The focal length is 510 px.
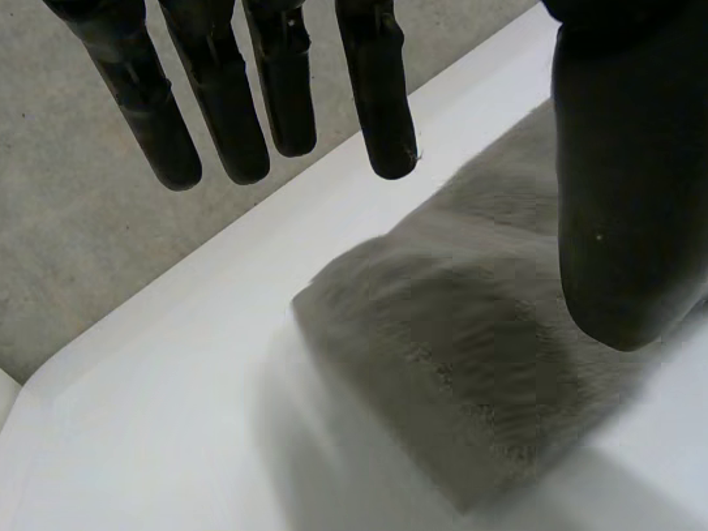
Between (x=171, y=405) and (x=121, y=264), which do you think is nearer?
(x=171, y=405)

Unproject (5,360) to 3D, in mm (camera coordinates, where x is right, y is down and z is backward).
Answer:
(-392, 107, -585)

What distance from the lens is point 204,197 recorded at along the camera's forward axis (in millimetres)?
622

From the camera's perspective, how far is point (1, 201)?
0.549 meters

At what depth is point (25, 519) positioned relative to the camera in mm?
329

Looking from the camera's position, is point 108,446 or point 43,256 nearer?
point 108,446

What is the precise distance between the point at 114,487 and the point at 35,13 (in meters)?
0.475

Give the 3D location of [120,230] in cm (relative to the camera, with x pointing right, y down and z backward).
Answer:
(-26.9, -4.1, -59.8)

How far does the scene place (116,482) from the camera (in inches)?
12.13

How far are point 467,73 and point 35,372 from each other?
0.619 meters

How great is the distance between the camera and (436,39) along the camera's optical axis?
681 millimetres

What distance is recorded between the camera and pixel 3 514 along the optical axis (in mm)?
350

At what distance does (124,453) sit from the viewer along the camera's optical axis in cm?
33.1

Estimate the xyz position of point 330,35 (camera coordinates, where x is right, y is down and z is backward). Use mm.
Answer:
(-29, -284, -629)

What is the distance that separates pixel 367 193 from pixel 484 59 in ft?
0.955

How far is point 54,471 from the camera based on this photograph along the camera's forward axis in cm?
35.9

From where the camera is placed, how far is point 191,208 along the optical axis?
619 mm

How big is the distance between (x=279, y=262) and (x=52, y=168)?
30.2cm

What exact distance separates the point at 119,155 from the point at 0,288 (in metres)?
0.194

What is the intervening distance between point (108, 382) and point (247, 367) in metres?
0.173
